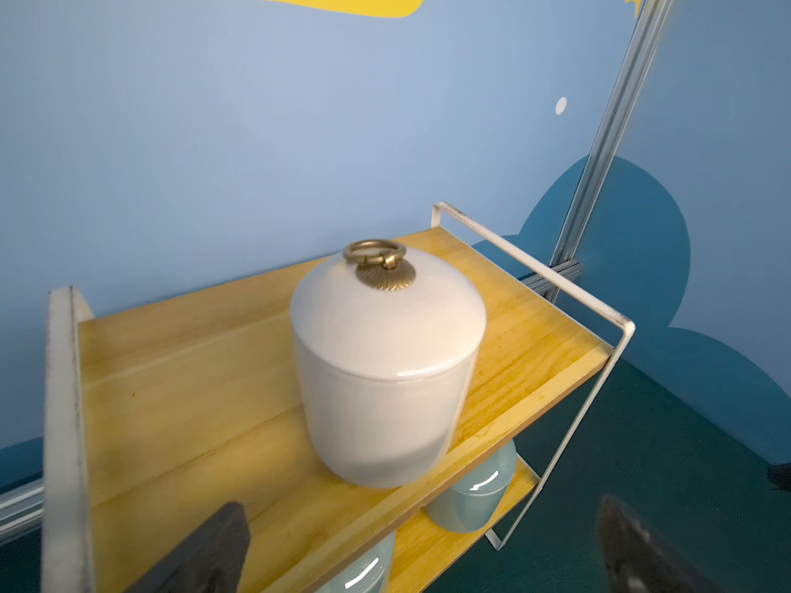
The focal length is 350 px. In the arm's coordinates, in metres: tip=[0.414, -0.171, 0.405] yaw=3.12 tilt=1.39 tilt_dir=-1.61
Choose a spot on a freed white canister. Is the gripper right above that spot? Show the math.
Freed white canister: pixel (387, 309)
Where the gripper would land: (404, 591)
Offset right in the image ~ -0.014 m
Offset up in the image ~ 0.051 m
Image right, in the arm's axes = (cos(yaw), sin(yaw)) = (cos(3.12), sin(3.12)) = (-1.000, 0.022)
Image up, in the arm's axes = (-sin(yaw), cos(yaw)) = (-0.022, -1.000)
Move = offset right * image right + offset up * image up = -0.014 * (-1.000, 0.022) + 0.051 * (-0.022, -1.000) = (0.013, -0.051) m
New position = tip + move = (0.414, -0.171) + (0.013, -0.051) = (0.427, -0.222) m
Length of the move = sqrt(0.013**2 + (-0.051)**2) = 0.053 m
Lined up (within 0.02 m)? 0.053 >= 0.02, so no
